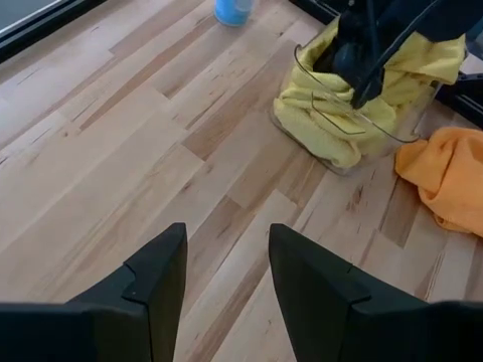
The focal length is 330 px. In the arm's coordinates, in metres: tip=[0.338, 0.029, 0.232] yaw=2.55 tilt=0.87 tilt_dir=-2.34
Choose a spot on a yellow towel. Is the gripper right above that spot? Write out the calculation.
Yellow towel: at (425, 61)
Spot straight below the gripper: (161, 320)
Error right in the picture ≈ 0.272 m
Error up in the picture ≈ 0.267 m
Picture right, in the arm's axes = (cos(yaw), sin(yaw)) = (cos(2.55), sin(2.55)) = (-0.830, 0.558)
Picture up, in the arm's axes = (-sin(yaw), cos(yaw)) = (-0.558, -0.830)
Move = error right · picture right + error up · picture up = 0.272 · (-0.830, 0.558) + 0.267 · (-0.558, -0.830) = (-0.375, -0.070) m
Target = tip + move = (0.338, 0.029) + (-0.375, -0.070) = (-0.037, -0.041) m
Distance to move = √((-0.375)² + (-0.070)²) = 0.381 m
Lined up (within 0.02 m)? 0.381 ≥ 0.02, so no
